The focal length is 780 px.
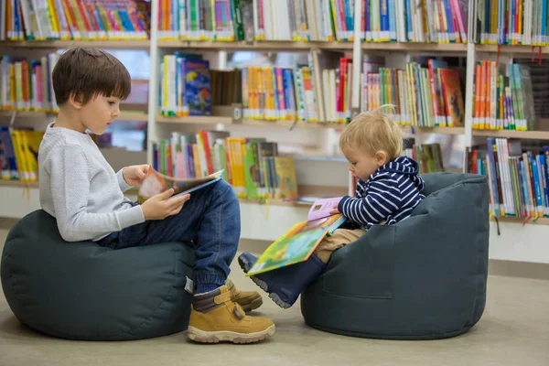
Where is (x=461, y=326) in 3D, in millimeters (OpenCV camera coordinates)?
(589, 451, 2455)

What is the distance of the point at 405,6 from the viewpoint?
3904mm

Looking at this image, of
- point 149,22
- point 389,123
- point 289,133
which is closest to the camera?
point 389,123

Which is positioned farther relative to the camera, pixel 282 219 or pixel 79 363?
pixel 282 219

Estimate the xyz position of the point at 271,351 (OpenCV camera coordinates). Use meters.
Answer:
(-0.01, 0.49, 2.25)

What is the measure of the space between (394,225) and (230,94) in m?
2.35

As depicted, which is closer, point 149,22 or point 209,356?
point 209,356

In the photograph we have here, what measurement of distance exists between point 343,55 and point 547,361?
97.5 inches

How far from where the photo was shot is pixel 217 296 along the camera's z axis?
228cm

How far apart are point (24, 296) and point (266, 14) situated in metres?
2.32

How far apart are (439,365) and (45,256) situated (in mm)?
1162

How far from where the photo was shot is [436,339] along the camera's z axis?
242 centimetres

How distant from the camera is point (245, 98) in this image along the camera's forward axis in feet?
14.0

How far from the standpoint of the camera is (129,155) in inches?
190

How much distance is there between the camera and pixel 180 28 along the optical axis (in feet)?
14.2

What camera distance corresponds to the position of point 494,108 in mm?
3787

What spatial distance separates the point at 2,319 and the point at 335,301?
42.6 inches

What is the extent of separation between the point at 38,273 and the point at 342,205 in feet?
3.17

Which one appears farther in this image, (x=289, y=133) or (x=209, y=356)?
(x=289, y=133)

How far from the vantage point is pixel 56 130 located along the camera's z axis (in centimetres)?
230

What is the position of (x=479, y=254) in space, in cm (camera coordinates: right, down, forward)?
(65, 23, 246)

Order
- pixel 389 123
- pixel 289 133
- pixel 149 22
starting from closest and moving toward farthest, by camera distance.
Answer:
pixel 389 123 < pixel 149 22 < pixel 289 133

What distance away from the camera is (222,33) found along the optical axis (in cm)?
424
